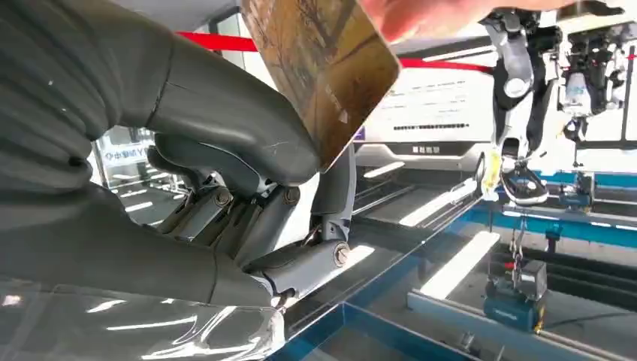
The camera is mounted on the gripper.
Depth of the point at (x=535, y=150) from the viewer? approx. 61.4in
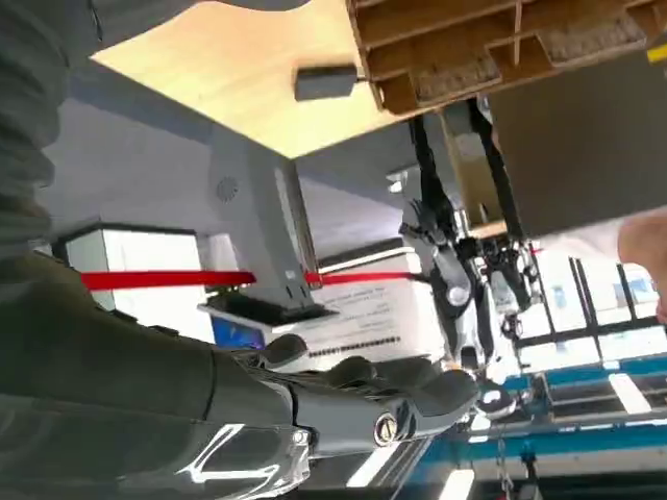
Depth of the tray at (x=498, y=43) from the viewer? approx. 11.2in
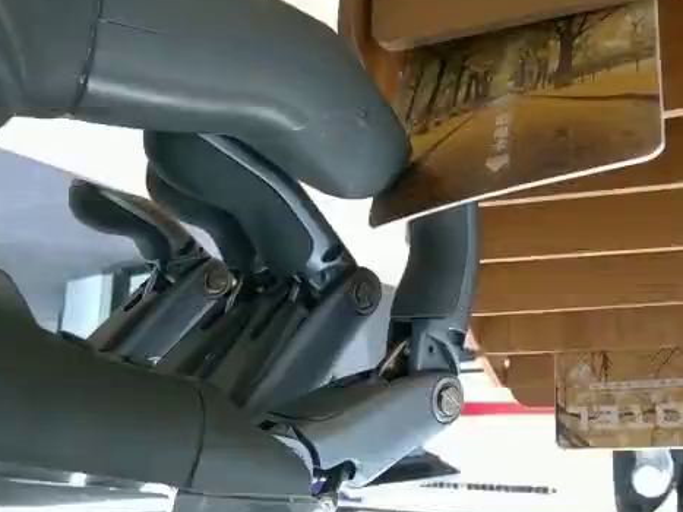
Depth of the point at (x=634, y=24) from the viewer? approx. 4.1in
